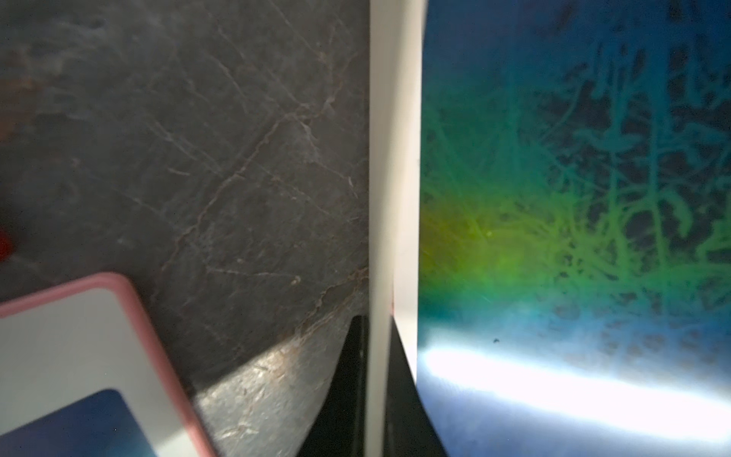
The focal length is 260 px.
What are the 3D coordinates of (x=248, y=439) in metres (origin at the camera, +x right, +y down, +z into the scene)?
(-0.042, 0.072, 0.091)

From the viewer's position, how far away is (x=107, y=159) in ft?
0.23

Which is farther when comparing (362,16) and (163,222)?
(362,16)

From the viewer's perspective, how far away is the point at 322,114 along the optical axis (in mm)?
95

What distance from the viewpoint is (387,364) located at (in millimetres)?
74

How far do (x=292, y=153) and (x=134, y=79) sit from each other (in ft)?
0.15

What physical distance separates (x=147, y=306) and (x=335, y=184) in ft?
0.23

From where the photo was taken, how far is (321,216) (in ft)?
0.32

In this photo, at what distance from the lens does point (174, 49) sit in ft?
0.24

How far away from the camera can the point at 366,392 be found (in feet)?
0.24

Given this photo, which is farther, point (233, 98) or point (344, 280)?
point (344, 280)

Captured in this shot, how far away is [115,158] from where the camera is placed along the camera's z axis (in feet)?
0.23

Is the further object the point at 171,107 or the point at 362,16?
the point at 362,16

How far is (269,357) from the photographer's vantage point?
0.09 meters

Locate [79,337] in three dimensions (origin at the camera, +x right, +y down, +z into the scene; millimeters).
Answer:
(-76, 28, 68)

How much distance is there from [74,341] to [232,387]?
44 millimetres

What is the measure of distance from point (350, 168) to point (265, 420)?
0.307 feet

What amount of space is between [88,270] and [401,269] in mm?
100

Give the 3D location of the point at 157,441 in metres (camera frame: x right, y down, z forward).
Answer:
(-0.064, 0.062, 0.078)

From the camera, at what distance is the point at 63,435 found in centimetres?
6.8

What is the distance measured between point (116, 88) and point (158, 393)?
0.08 meters
